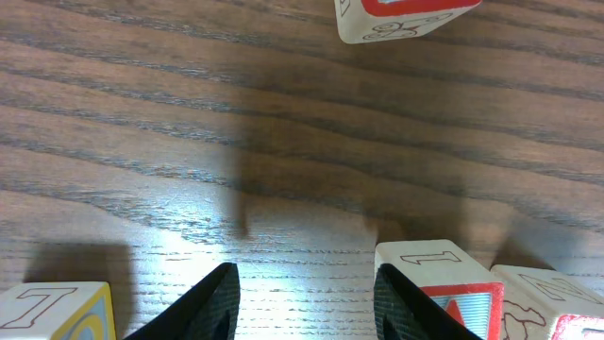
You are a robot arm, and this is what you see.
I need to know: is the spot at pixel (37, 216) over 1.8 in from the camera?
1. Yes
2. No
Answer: 1.
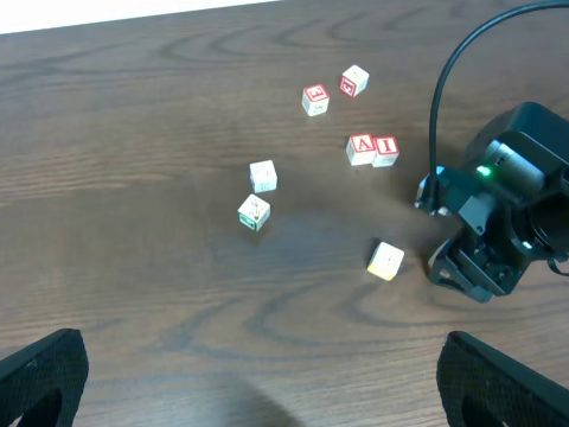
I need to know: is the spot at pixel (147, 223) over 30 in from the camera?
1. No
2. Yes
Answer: 1.
